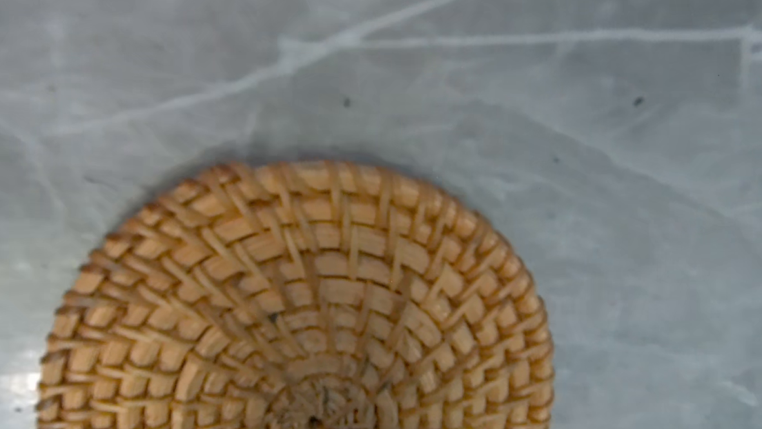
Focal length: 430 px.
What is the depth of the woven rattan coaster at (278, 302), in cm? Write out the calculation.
Actual span: about 10.3 cm
Opposite edges: (40, 381), (551, 395)
Span in the image = sqrt((551 - 40)^2 + (395 - 381)^2) = 511 px
Depth = focal length * actual span / span in the image = 430 * 10.3 / 511 = 8.7 cm
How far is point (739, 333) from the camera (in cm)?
10.6
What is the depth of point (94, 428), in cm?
8.6
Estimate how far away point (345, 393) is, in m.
0.09
